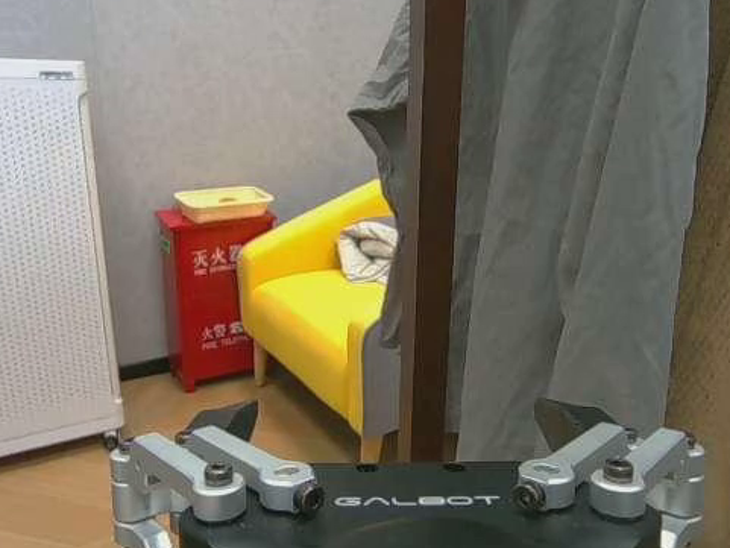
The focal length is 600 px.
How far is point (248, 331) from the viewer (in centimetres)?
200.7

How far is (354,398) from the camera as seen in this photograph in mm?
1459

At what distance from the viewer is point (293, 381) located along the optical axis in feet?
6.92

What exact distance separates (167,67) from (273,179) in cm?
52.2

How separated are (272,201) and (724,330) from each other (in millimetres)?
1849

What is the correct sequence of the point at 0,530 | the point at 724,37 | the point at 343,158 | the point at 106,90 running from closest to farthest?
the point at 724,37 < the point at 0,530 < the point at 106,90 < the point at 343,158

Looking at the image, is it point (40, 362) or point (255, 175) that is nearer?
point (40, 362)

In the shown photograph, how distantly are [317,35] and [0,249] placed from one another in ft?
4.19

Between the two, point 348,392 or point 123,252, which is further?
point 123,252

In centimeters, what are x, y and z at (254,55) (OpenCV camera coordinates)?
(-37.9, -75.0, 204.9)

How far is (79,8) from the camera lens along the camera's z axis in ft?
5.75

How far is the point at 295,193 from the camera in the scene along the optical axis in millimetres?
2260

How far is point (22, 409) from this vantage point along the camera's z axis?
1.57 m

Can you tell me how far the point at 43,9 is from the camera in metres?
1.71

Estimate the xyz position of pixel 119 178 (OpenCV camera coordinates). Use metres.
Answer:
(-0.795, -0.310, 1.935)

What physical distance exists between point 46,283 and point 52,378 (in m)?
0.27

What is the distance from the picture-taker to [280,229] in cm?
196.8

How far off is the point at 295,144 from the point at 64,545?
1454mm

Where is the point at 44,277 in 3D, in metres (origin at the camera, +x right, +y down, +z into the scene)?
(-0.813, 0.008, 1.517)

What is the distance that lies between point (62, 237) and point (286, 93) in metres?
0.97

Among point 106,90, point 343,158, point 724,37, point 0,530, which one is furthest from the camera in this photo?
point 343,158

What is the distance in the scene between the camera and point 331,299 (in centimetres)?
173.0

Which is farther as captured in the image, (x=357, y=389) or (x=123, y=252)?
(x=123, y=252)
